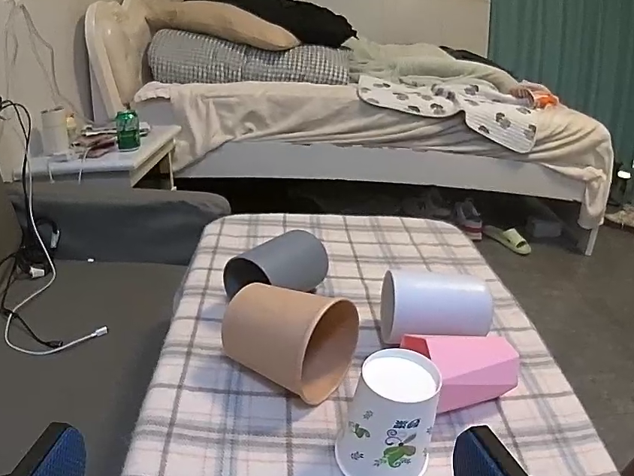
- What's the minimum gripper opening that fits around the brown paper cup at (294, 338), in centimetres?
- Around 7.3 centimetres
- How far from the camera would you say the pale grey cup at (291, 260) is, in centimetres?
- Around 46.9 centimetres
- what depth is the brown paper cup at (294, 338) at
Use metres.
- Around 0.335 metres
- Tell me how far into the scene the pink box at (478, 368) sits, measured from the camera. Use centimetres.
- Around 33.2 centimetres
